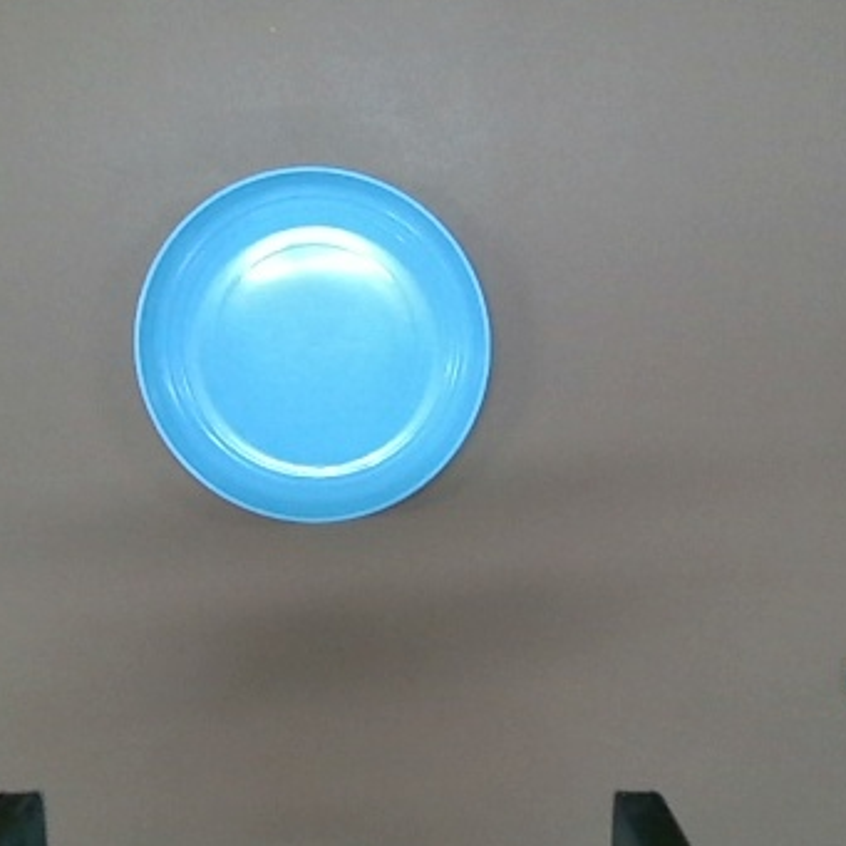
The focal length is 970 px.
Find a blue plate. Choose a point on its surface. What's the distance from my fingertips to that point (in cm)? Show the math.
Where the fingertips would meet: pixel (331, 813), depth ≈ 16.4 cm
Blue plate: pixel (313, 343), depth ≈ 55.3 cm
Ahead = object depth - fingertip depth = 55.3 - 16.4 = 38.9 cm
Right of the fingertips ≈ -3.5 cm
Down from the fingertips ≈ -12.3 cm
Total distance = √(ahead² + right² + down²) = √(38.9² + (-3.5)² + (-12.3)²) = 40.9 cm
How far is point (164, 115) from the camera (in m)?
0.534
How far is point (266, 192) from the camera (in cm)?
53.1
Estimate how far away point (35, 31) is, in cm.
52.5
